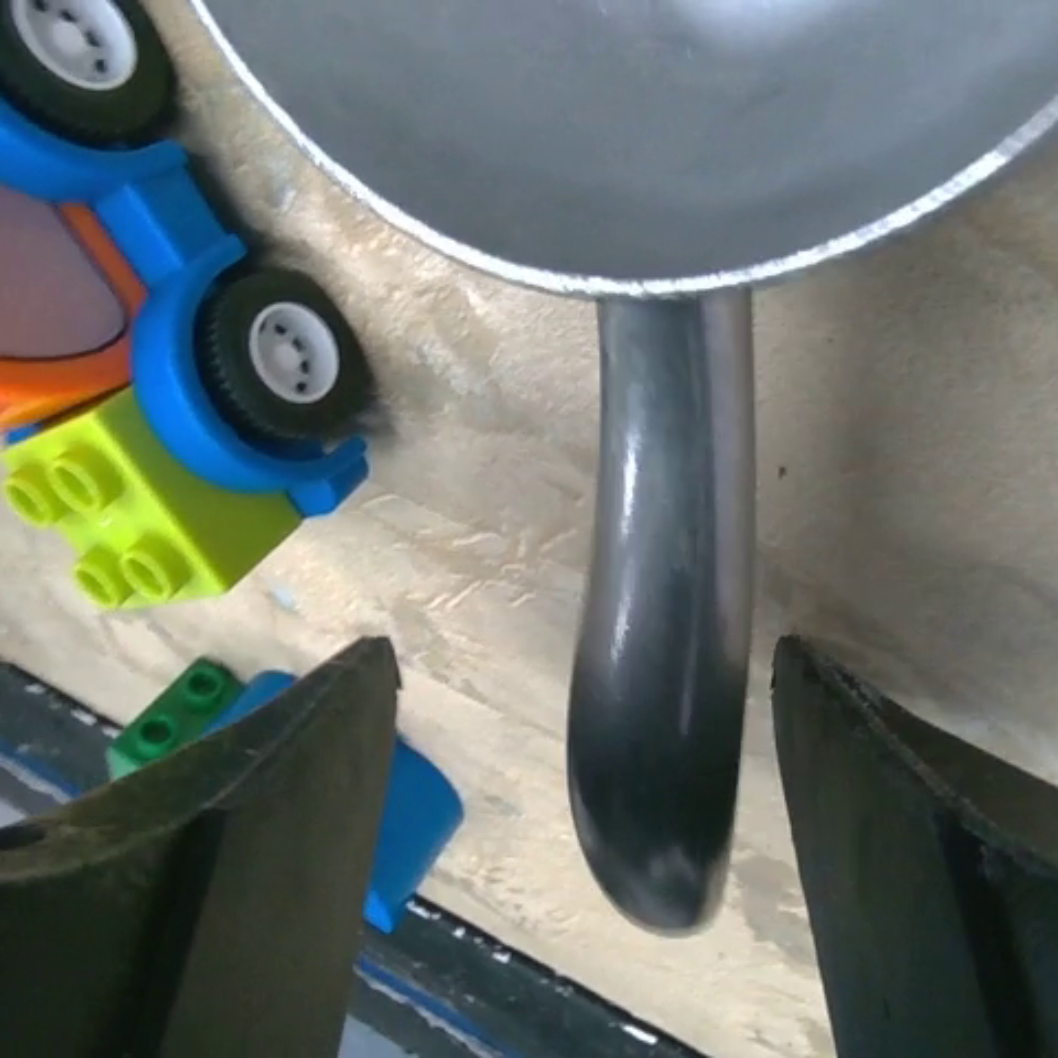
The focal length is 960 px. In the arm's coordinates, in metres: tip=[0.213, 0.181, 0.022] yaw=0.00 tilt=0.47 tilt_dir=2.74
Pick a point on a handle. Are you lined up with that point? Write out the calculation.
Handle: at (660, 662)
Spot straight below the gripper: (631, 630)
Error right in the image ≈ 0.021 m
Error up in the image ≈ 0.039 m (measured parallel to the ground, though from here the point appears below the landing spot)
Image right, in the arm's axes = (cos(yaw), sin(yaw)) = (cos(0.00), sin(0.00)) = (1.000, 0.000)
Image up, in the arm's axes = (-sin(yaw), cos(yaw)) = (0.000, 1.000)
Move = error right · image right + error up · image up = 0.021 · (1.000, 0.000) + 0.039 · (0.000, 1.000) = (0.021, 0.039) m
Target = tip + move = (0.213, 0.181) + (0.021, 0.039) = (0.234, 0.220) m
Length of the move = √(0.021² + 0.039²) = 0.044 m
Lined up (within 0.02 m)? 0.044 ≥ 0.02, so no
